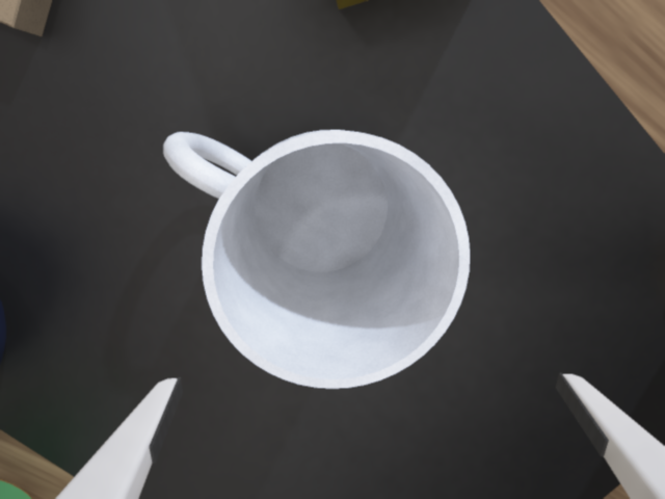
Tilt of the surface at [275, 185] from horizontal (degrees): 0 degrees
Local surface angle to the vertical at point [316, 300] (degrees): 3 degrees
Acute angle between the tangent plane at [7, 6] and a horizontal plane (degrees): 0 degrees
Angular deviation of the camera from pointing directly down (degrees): 16 degrees
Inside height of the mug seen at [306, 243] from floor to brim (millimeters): 114mm
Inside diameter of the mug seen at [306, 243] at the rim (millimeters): 85mm
